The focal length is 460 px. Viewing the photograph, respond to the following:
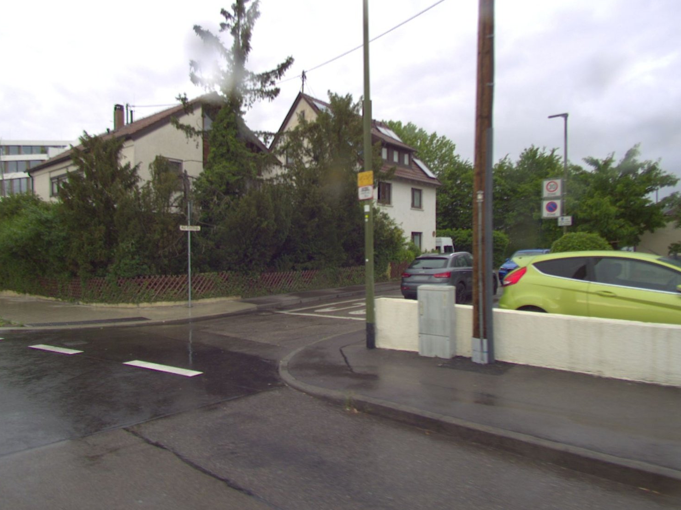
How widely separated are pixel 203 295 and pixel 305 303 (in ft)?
11.5

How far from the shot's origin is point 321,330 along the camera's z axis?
10081 millimetres

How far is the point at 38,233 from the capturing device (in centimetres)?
1385

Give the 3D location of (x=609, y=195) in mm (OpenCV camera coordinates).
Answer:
(9120, -1973, 16660)

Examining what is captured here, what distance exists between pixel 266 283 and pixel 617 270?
11.5 meters

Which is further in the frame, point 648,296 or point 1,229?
point 1,229

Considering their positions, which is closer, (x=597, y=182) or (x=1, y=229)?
(x=597, y=182)

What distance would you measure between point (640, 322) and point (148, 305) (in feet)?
40.2

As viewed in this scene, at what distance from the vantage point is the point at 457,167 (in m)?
45.1

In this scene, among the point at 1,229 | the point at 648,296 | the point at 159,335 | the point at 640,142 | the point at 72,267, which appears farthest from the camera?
the point at 1,229

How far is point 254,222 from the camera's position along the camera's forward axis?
14.6 metres

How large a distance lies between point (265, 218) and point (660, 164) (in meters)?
13.4

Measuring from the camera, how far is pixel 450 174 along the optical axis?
43228 millimetres

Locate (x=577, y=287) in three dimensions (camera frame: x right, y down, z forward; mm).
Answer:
(3398, 467, 7028)

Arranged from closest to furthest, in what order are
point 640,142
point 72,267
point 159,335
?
point 159,335, point 72,267, point 640,142

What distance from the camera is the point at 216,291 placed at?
14621mm

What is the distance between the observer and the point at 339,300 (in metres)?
17.2

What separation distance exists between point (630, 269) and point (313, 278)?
12.6 m

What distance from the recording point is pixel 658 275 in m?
6.46

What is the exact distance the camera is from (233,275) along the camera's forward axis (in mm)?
15067

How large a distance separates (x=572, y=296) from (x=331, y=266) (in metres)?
12.7

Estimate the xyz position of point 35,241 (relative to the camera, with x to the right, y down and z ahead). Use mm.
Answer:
(-10022, -437, 14233)

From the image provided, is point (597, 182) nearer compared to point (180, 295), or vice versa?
point (180, 295)
